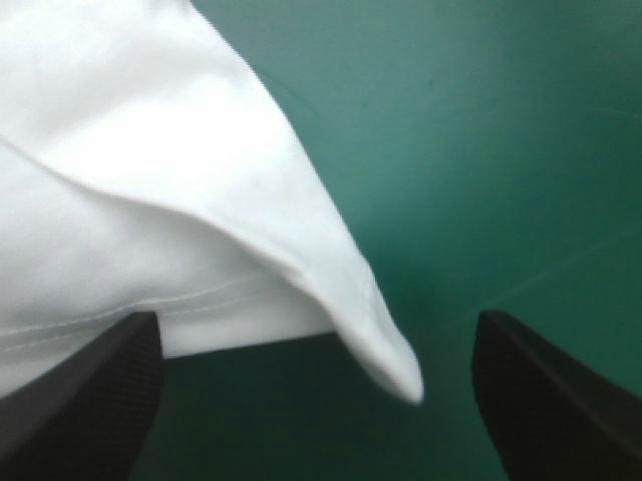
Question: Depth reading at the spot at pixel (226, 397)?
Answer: 139mm.

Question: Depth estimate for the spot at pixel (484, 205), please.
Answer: 139mm.

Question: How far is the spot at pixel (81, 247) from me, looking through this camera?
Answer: 114mm.

